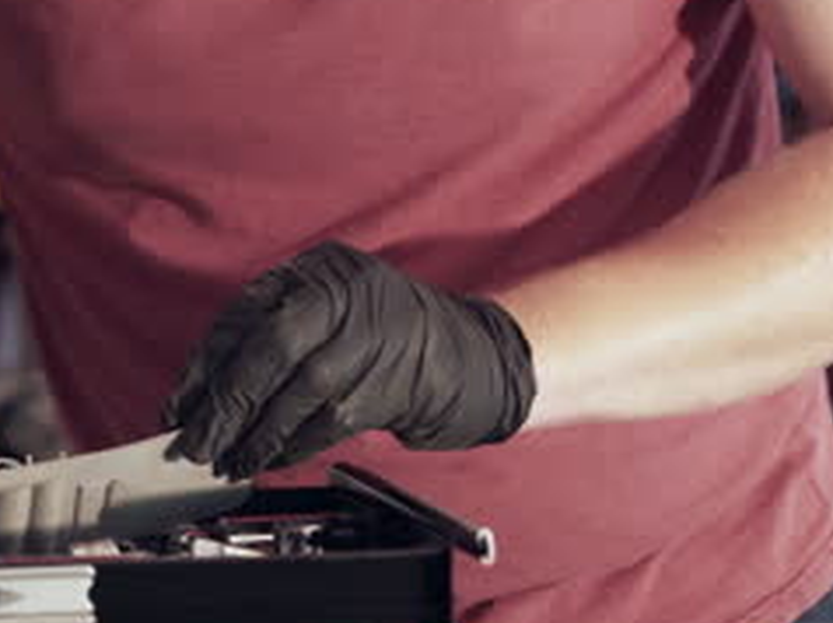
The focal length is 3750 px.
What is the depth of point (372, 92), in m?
1.855
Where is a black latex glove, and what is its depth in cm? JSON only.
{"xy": [348, 365], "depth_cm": 159.2}
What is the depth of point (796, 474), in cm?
199.0
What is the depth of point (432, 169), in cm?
187.2
